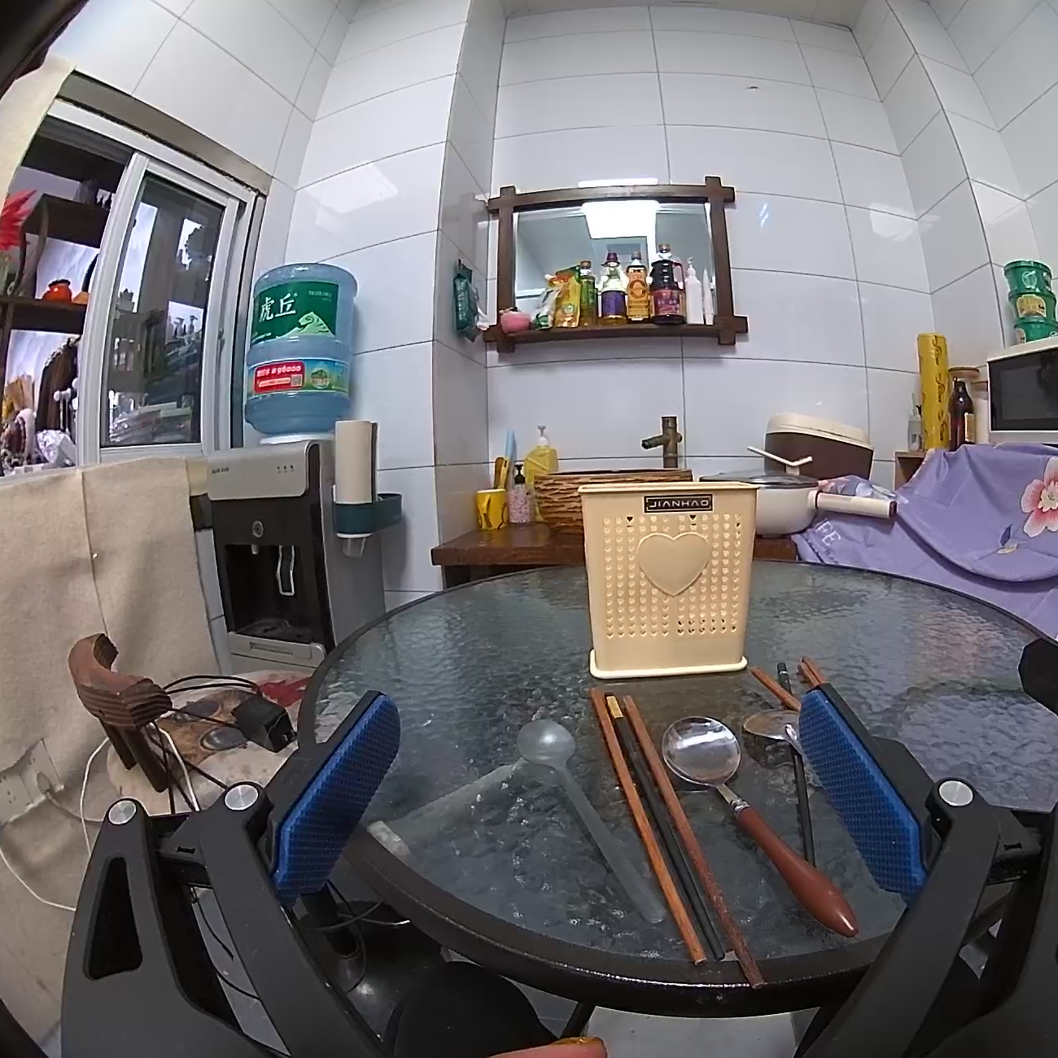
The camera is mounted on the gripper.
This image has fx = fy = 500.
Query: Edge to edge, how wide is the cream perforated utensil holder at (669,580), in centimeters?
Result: 13
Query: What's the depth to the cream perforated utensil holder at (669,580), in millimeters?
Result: 389
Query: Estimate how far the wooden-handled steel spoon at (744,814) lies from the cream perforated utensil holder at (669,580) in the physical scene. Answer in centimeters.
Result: 20
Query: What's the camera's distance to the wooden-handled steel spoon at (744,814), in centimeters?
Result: 22
